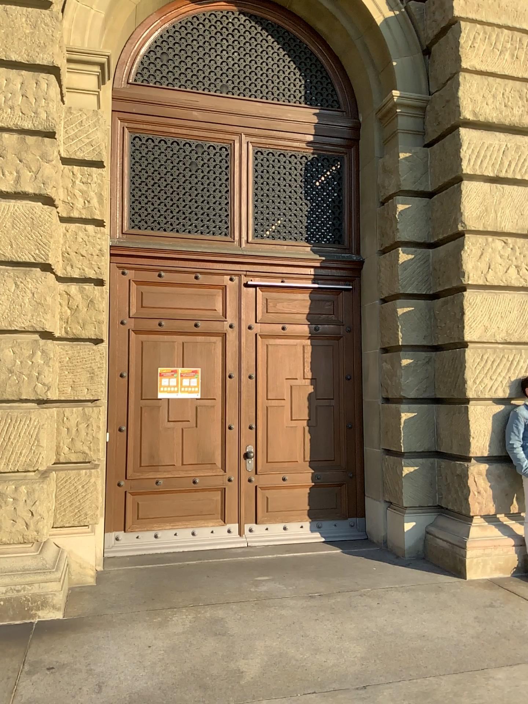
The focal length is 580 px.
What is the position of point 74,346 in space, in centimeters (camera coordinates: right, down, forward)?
(-157, 2, 487)

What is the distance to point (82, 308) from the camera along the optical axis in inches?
195

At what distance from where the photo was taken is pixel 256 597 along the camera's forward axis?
438cm

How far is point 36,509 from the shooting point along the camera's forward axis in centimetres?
435

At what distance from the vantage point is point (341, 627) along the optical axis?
12.5 ft

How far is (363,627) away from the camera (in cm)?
381

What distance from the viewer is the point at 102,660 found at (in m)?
3.36

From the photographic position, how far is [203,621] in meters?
3.90

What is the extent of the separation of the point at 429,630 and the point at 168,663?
65.8 inches

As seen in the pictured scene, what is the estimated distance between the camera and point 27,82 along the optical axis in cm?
453

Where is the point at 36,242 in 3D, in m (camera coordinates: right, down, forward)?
(-1.75, -0.79, 4.49)

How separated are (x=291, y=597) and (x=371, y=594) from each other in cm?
62

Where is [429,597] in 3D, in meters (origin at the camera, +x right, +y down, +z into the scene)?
(1.25, 1.90, 4.40)

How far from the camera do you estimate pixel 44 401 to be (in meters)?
4.47
